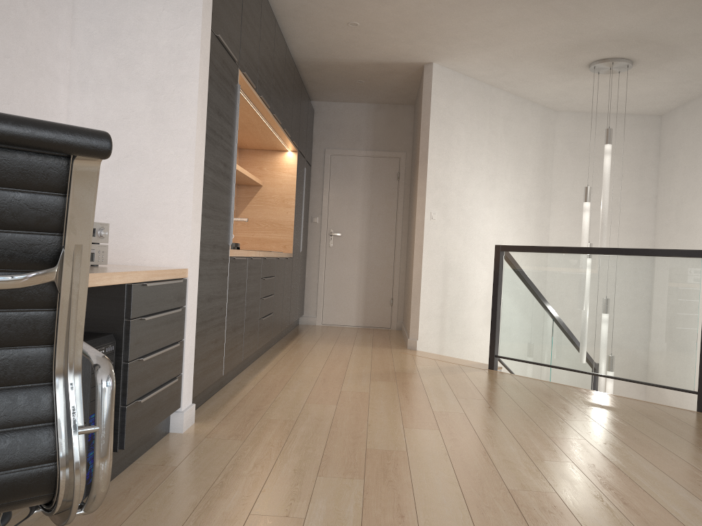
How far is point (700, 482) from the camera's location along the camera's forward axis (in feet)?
8.10

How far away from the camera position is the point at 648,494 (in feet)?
7.55

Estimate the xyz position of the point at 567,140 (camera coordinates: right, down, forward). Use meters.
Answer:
(2.56, -1.46, 7.20)

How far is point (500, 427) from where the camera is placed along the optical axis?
316 centimetres

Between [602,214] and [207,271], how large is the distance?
12.2ft

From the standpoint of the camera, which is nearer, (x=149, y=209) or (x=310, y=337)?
(x=149, y=209)

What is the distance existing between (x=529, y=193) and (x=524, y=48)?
206 centimetres

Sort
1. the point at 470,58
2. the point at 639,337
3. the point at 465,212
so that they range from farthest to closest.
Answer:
1. the point at 465,212
2. the point at 470,58
3. the point at 639,337

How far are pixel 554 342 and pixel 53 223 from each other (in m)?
4.18

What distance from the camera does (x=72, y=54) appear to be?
9.14 feet

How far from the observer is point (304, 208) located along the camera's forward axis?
6.72 metres

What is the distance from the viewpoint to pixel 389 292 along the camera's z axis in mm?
7301

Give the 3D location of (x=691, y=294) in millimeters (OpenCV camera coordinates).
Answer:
(2141, 196, 3824)

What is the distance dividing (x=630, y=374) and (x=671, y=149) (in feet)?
12.6

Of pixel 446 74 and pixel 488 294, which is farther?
pixel 488 294

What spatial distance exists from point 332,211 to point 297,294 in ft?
4.07

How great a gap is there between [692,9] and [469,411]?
127 inches

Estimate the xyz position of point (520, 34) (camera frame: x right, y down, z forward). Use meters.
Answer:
(1.36, -1.83, 4.88)

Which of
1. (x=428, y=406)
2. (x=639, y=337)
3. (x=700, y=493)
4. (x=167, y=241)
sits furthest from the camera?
(x=639, y=337)

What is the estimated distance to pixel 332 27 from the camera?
4.93 metres

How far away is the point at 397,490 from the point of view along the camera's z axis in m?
2.21

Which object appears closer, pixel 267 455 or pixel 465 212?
pixel 267 455

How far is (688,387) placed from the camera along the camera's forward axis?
3.82 m
